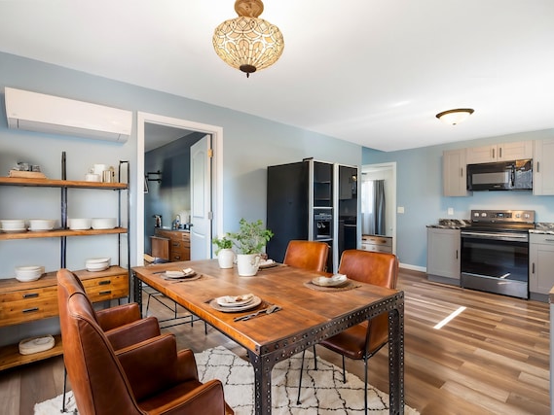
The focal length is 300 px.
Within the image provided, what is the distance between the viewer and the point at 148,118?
299cm

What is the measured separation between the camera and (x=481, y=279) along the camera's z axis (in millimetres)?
4439

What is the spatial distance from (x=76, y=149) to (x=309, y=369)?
2.66 metres

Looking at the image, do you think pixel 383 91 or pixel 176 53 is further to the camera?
pixel 383 91

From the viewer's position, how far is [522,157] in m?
4.50

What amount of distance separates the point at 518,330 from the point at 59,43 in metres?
4.70

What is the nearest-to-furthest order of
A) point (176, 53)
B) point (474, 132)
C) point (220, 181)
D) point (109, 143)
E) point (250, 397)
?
point (250, 397), point (176, 53), point (109, 143), point (220, 181), point (474, 132)

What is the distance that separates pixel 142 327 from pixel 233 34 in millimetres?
1584

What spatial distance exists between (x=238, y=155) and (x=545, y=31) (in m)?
2.88

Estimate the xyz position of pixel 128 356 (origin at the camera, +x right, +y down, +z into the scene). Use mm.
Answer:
(-613, 612, 1206)

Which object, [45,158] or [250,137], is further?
[250,137]

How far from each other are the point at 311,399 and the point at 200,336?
4.28 ft

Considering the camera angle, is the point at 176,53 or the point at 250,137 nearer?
the point at 176,53

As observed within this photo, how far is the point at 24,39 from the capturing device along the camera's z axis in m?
2.10

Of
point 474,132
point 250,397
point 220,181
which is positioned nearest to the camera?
point 250,397

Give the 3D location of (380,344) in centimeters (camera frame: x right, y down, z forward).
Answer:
(59, 78, 175)

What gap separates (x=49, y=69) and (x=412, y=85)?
3.27 m

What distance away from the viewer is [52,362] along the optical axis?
2247 mm

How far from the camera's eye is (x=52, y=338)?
229 cm

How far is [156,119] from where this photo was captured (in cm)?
304

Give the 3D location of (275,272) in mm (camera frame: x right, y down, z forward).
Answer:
(-17, 454, 2095)

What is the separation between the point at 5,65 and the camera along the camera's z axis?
2.26 meters

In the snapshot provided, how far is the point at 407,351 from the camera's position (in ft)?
8.40
